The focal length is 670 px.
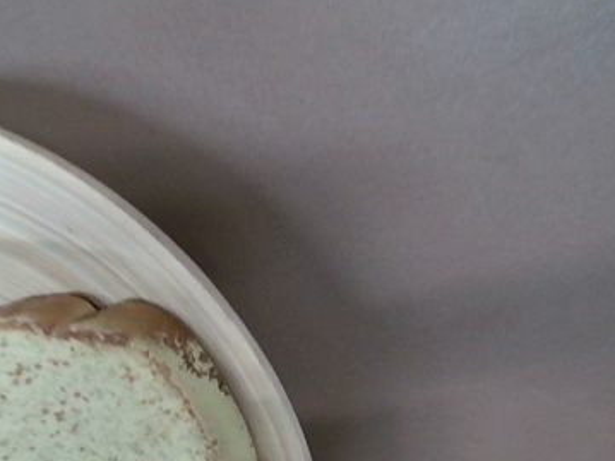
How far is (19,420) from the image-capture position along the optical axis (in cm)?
20.2

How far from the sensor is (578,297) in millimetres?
220

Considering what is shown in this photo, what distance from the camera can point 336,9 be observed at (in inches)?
8.29

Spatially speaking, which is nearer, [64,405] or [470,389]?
[64,405]

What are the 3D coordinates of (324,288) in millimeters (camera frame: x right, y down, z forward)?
(6, 20, 228)

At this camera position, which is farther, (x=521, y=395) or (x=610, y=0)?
(x=521, y=395)

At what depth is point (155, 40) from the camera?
0.218 m

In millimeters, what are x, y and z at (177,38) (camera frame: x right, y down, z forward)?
(-41, -60, 217)

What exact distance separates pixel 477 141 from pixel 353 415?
0.342ft

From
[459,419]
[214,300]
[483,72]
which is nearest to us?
[214,300]

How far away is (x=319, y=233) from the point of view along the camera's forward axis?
22.4 cm

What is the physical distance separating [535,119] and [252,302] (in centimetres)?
11.0

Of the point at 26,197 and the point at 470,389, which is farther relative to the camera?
the point at 470,389

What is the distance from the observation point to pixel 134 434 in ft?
0.637

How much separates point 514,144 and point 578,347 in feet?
0.237

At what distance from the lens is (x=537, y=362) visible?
0.225 meters

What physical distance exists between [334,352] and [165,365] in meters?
0.067

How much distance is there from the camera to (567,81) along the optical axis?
0.208m

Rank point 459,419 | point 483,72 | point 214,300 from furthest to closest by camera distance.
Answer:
1. point 459,419
2. point 483,72
3. point 214,300

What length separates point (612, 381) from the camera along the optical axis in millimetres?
224

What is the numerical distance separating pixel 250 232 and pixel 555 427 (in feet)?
0.418

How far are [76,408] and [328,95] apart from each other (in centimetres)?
12.5

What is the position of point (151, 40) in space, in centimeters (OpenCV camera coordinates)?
(-5.0, -6.0, 21.8)
